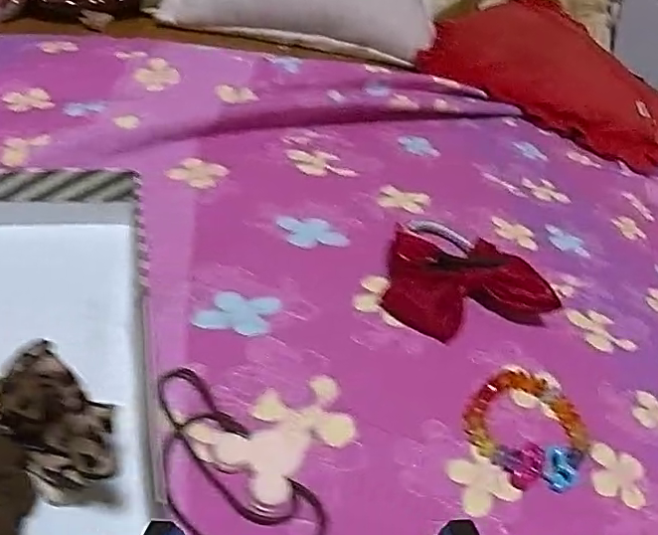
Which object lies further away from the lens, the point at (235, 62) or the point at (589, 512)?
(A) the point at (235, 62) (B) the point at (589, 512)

A

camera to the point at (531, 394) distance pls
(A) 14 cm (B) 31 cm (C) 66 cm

B

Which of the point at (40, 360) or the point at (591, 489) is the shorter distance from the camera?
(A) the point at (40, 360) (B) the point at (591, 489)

A

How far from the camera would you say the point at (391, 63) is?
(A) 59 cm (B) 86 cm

B

